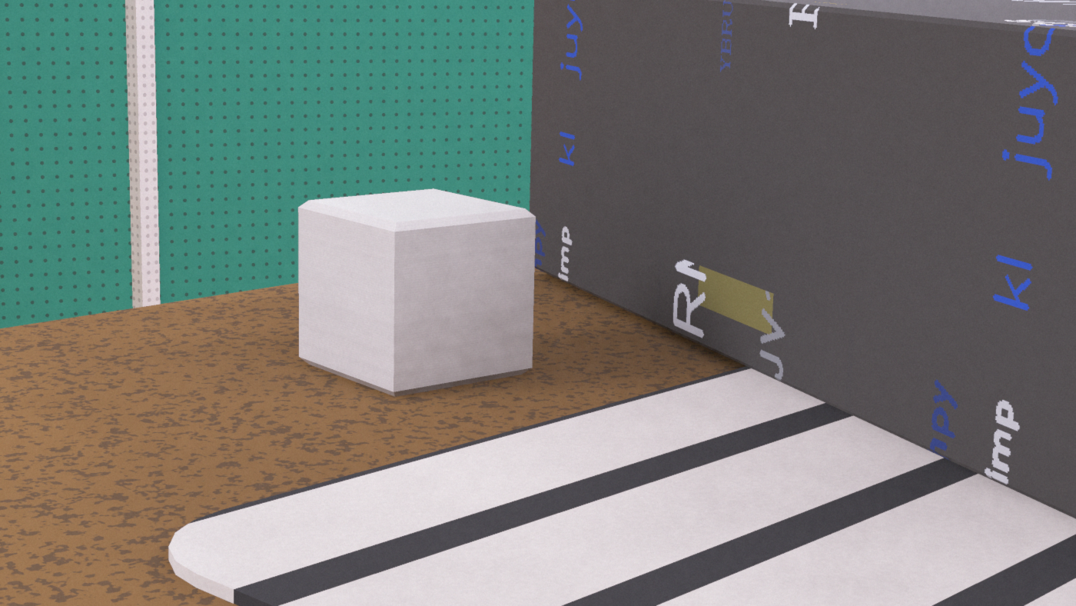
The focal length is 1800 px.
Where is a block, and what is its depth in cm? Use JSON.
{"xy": [416, 289], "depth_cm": 28.7}
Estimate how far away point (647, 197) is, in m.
0.337
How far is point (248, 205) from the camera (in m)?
3.183
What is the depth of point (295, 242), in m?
3.227
